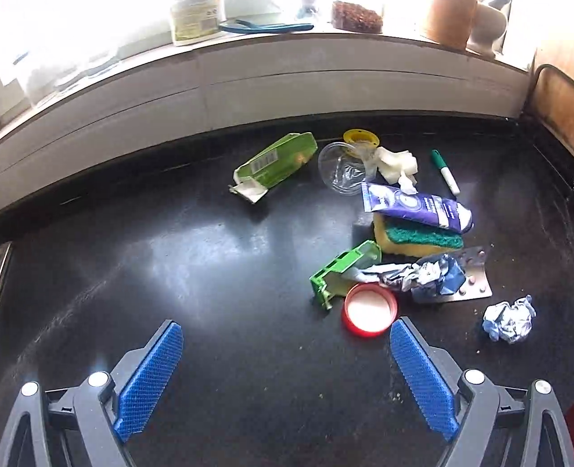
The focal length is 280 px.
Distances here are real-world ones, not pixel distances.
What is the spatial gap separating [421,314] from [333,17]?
0.41m

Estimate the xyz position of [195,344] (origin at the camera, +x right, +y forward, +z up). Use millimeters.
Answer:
(-87, 235, -104)

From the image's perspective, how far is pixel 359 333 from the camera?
23.3 centimetres

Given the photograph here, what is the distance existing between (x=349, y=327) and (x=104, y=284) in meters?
0.28

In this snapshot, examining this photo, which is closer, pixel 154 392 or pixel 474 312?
pixel 154 392

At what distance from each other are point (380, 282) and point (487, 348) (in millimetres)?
147

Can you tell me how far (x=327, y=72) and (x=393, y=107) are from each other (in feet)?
0.45

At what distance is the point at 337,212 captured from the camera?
0.33 metres

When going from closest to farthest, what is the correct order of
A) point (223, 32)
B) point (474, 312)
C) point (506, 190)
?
point (474, 312) < point (223, 32) < point (506, 190)

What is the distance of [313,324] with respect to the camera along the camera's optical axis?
0.25 m

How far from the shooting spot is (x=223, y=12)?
28.7cm

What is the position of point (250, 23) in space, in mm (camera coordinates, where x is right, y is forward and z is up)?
(-51, 315, 307)

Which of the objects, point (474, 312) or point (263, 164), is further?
point (263, 164)

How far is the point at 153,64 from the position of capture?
0.28 m

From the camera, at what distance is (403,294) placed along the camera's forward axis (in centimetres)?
25.9

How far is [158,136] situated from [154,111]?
0.139ft

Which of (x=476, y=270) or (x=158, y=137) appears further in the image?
(x=158, y=137)

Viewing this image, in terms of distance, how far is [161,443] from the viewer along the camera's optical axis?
17.4 centimetres

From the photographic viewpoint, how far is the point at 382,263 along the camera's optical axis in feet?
0.93

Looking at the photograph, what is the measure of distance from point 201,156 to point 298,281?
250 millimetres

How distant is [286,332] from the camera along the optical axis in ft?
0.79

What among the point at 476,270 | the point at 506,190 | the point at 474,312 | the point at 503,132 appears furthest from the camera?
the point at 503,132

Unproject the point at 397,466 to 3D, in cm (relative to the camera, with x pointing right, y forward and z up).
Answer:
(9.6, 15.7, -19.6)
